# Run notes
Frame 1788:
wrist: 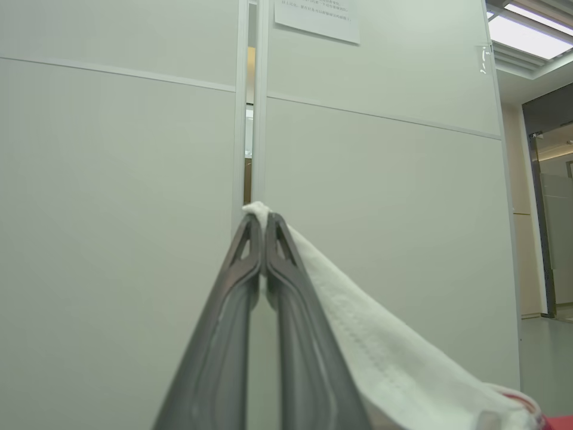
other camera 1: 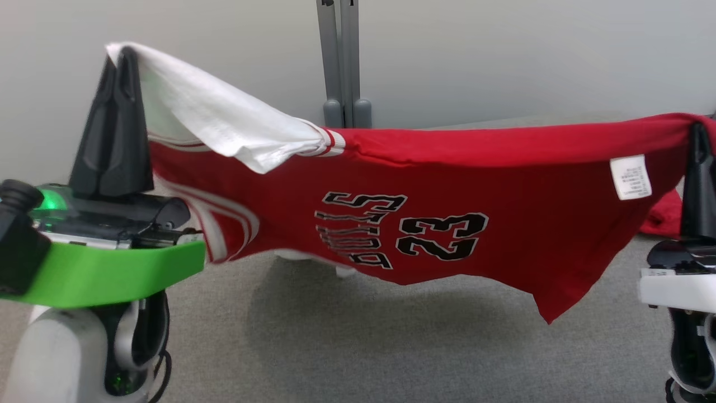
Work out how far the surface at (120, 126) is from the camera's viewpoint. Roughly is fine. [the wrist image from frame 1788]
64cm.
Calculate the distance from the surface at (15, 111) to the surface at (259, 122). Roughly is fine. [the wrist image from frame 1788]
57cm.
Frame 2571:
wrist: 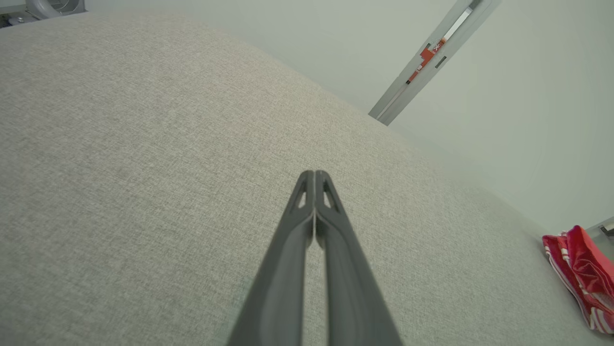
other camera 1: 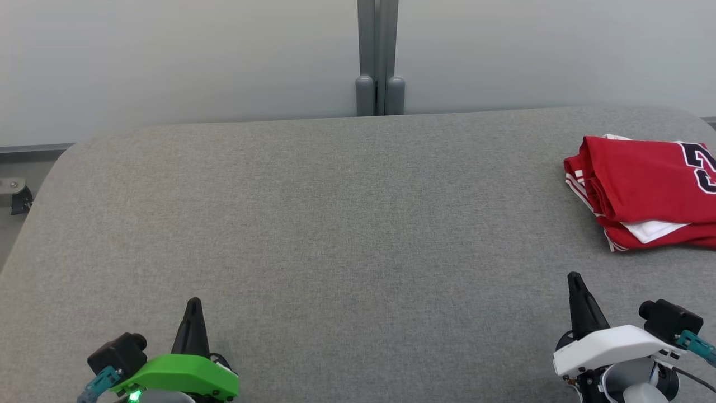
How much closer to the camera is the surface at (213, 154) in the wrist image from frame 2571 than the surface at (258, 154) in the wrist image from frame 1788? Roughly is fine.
58cm.
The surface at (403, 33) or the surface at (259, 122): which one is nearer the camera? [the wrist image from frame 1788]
The surface at (259, 122).
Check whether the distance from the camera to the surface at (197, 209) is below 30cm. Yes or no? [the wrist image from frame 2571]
Yes.
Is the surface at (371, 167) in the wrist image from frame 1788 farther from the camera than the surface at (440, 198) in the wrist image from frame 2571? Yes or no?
Yes.
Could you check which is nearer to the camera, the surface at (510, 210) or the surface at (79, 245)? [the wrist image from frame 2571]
The surface at (79, 245).
